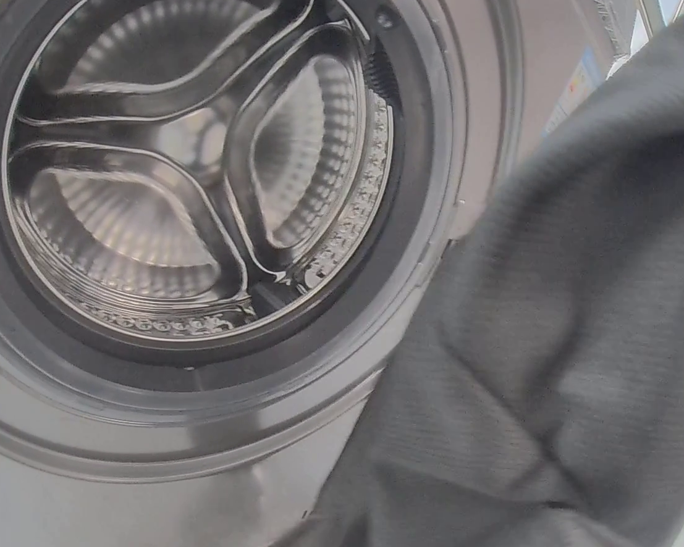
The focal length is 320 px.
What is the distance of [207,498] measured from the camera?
272 millimetres

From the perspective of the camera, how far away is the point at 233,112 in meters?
0.411

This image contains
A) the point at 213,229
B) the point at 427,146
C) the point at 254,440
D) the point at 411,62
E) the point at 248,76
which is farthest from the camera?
the point at 213,229

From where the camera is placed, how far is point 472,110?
0.233 meters

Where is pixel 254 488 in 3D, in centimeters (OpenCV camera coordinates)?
(-10.6, 22.0, 30.0)

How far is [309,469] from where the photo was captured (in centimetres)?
33.4

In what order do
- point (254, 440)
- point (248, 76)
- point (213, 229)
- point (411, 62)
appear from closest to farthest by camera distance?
1. point (411, 62)
2. point (254, 440)
3. point (248, 76)
4. point (213, 229)

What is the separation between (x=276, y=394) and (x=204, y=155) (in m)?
0.325

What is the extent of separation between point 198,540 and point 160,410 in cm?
21.6

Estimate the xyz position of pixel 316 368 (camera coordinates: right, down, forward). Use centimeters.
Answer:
(-2.4, 8.1, 27.6)

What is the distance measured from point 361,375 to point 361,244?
5.14 inches

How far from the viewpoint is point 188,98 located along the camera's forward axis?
1.232 ft

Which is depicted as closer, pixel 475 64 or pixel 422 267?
pixel 475 64

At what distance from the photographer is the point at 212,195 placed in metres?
0.455

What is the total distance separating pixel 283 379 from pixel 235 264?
0.305 meters

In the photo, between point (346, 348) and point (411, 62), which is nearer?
point (411, 62)

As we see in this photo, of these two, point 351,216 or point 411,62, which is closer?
point 411,62

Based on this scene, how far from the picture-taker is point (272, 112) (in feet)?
1.453

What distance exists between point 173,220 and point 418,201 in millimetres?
353

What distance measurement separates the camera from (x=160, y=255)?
45.3 cm

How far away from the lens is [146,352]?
25.9 cm

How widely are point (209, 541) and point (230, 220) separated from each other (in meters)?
0.424

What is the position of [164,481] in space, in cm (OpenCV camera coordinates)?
(-16.5, 16.5, 23.5)
